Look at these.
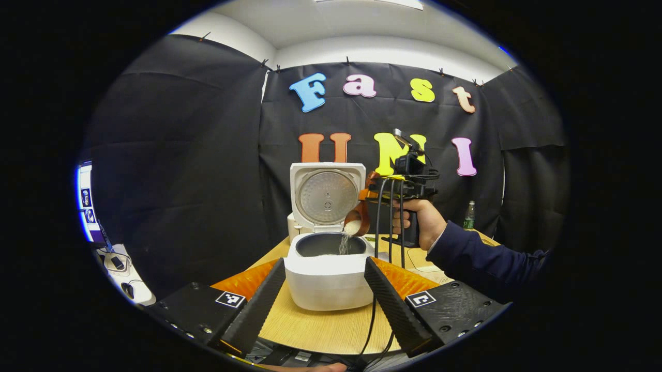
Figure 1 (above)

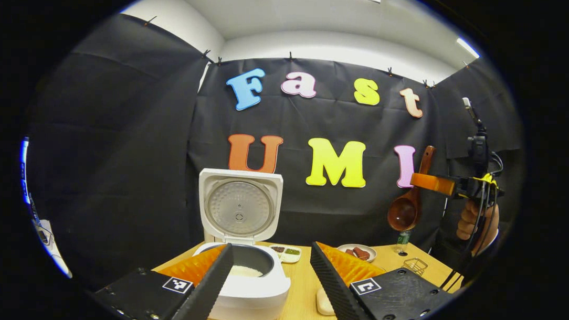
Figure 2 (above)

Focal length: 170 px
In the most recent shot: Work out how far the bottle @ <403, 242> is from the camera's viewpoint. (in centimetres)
approximately 53.3 cm
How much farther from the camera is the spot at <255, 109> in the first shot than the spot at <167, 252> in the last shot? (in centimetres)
23.5 cm
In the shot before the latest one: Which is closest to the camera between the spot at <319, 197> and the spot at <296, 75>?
the spot at <319, 197>
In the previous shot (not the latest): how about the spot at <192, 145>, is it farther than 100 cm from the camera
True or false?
false
